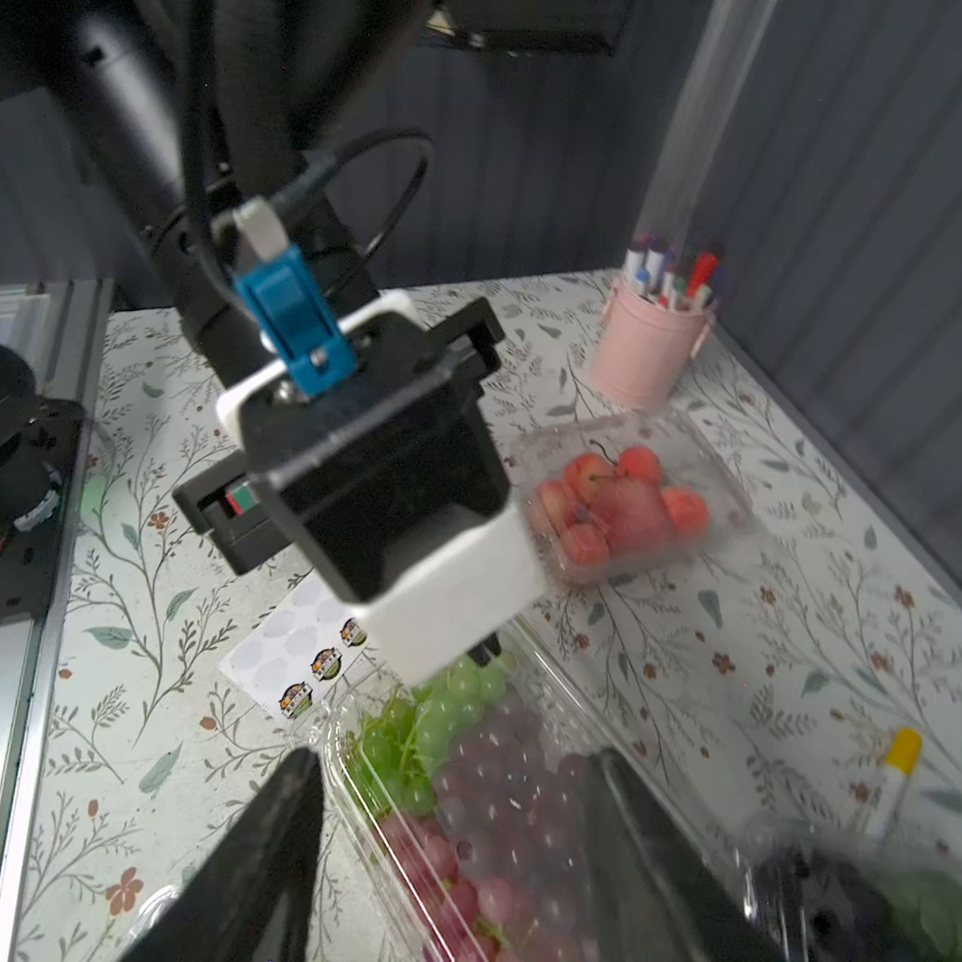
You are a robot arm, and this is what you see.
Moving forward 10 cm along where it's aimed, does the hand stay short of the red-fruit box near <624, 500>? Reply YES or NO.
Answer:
YES
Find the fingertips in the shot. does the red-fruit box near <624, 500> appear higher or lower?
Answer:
higher
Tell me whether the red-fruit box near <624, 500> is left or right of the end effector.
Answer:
right
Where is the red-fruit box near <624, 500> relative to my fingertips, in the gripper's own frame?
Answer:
12.7 cm to the right / 12.4 cm down / 31.6 cm forward
